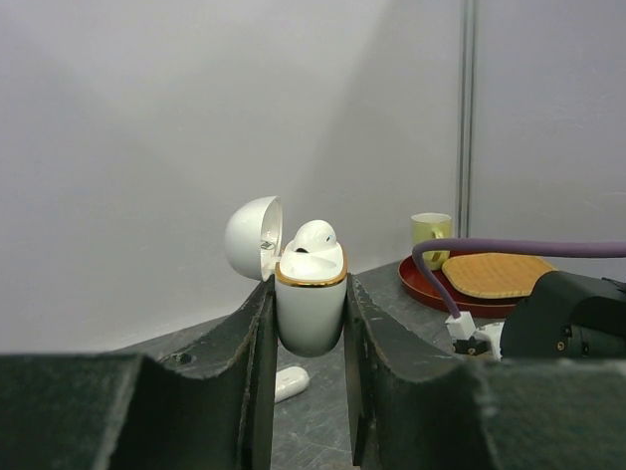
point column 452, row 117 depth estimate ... 96.1 cm.
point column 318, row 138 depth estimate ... 79.2 cm.
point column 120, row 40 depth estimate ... 59.0 cm.
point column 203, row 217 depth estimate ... 71.0 cm.
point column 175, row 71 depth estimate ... 63.7 cm.
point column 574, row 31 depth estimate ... 72.8 cm.
